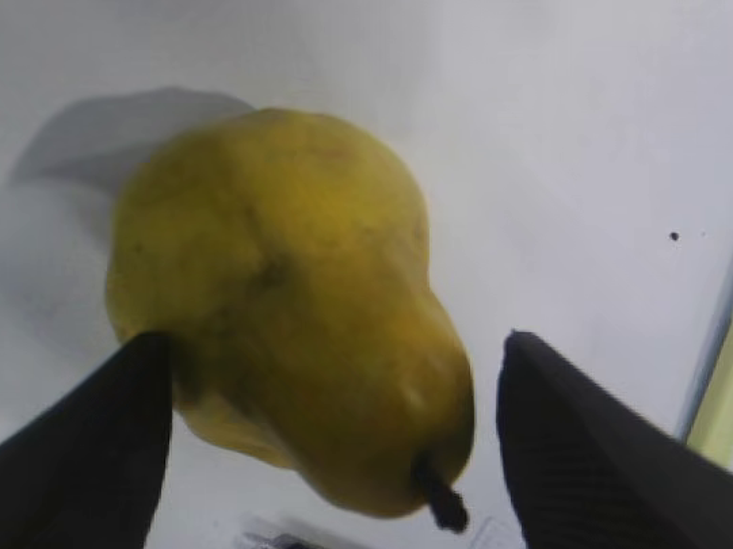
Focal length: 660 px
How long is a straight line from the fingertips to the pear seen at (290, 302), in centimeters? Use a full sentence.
The separation between the fingertips and the pear seen at (290, 302) measures 2.6 cm.
